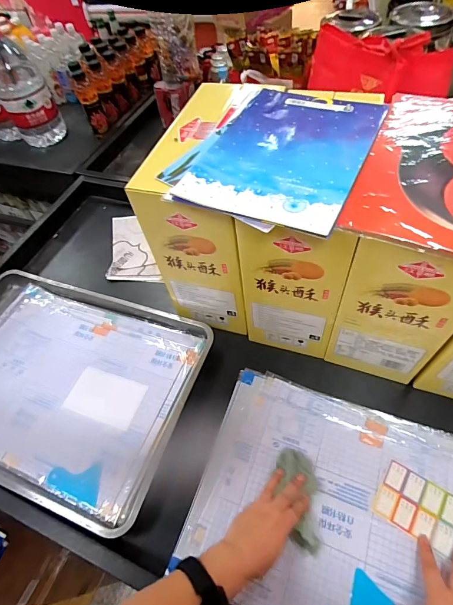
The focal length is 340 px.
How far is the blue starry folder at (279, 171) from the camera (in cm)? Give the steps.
Endpoints: (170, 193), (387, 106)
Real span ≈ 33.6 cm
Span in the image = √((387 − 170)² + (193 − 106)²) = 234 px
Depth = focal length × real span / span in the image = 340 × 33.6 / 234 = 48.8 cm
